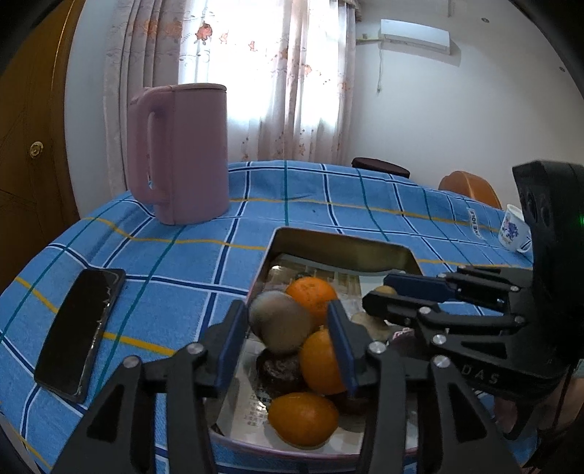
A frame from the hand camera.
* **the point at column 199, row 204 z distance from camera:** 31.7 centimeters
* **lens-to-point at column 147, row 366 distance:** 6.5 centimeters
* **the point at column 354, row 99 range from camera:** 208.7 centimeters
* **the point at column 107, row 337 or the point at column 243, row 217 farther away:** the point at column 243, row 217
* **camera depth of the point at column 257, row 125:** 118.8 centimeters
